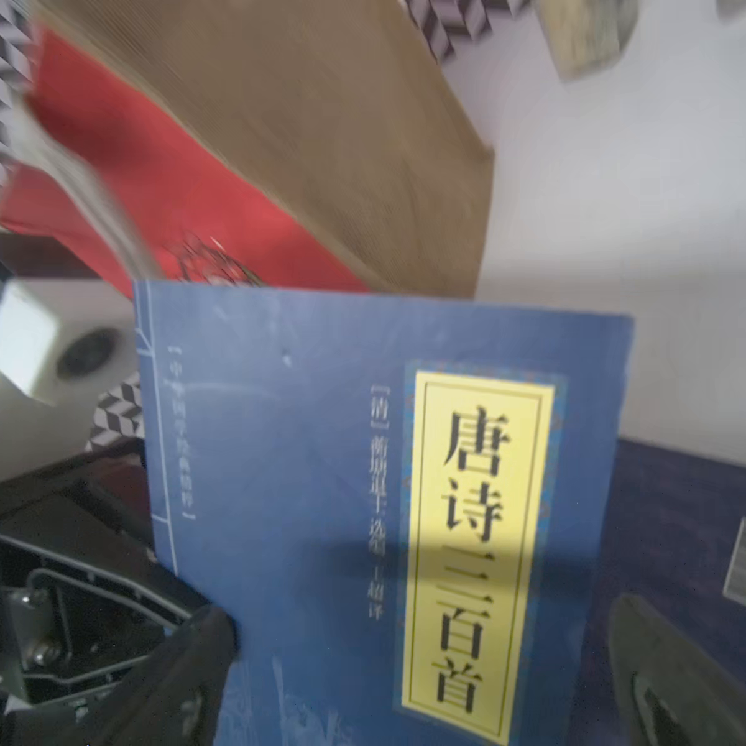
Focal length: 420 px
**Question:** Please say if the yellow label at (479, 441) is on the left or right of the tool.
**Answer:** right

**Question:** To point the jaws dead-on at the book at (380, 441), how much should they move horizontally and vertically in the end effector's frame?
**Answer:** left: 0.002 m, then up: 0.041 m

**Question:** How far forward along the gripper's pointing direction does the book at (380, 441) sit relative to the gripper's fingertips?
**Answer:** 0.009 m

**Question:** vertical gripper-frame offset to the yellow label at (479, 441)?
**Answer:** up: 0.045 m

